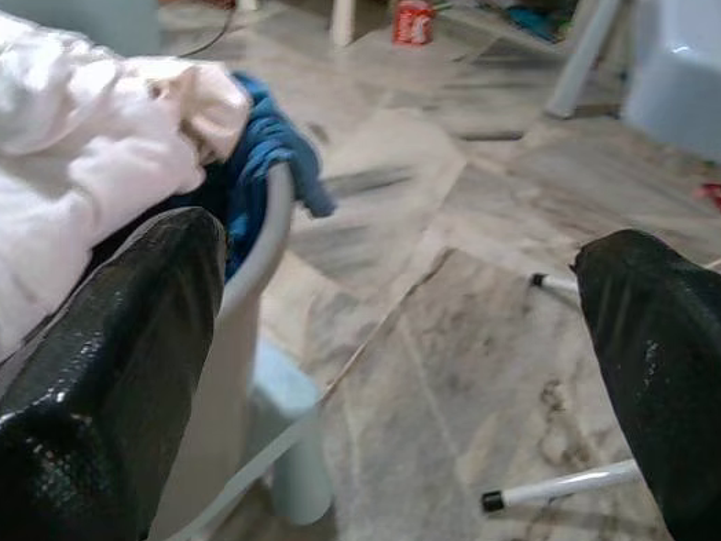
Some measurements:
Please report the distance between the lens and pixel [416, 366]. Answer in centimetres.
The camera is separated from pixel [416, 366] by 101.8 cm.

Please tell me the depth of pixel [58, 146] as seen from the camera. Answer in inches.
Pixel [58, 146] appears at a camera distance of 10.4 in.

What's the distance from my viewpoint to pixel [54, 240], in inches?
The camera sees pixel [54, 240] at a depth of 9.9 in.

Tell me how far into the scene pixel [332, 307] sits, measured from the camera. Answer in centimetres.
Pixel [332, 307] lies at roughly 109.0 cm from the camera.

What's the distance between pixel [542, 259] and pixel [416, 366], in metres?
The vector from pixel [542, 259] to pixel [416, 366] has a length of 0.443 m.

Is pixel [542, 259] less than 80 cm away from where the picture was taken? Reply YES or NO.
NO

